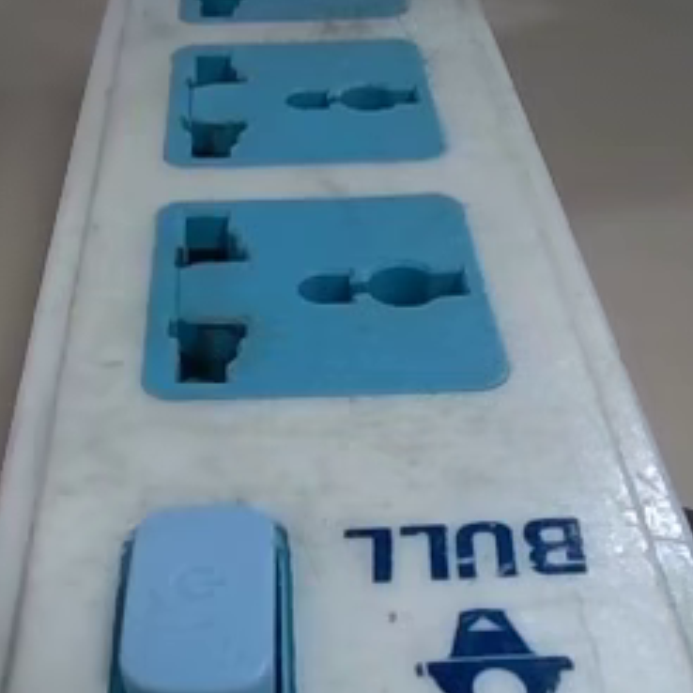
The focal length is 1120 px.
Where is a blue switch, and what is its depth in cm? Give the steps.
Position in the image: (204, 598)
Edge pixels: (119, 622), (285, 622)
Span in pixels = 285 - 119 = 166 px
Physical span ≈ 1.1 cm
Distance = focal length · physical span / span in pixels = 1120 · 1.1 / 166 = 7.4 cm
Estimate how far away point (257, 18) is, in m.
0.160
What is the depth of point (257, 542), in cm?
8.1
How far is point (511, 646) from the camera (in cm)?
7.6
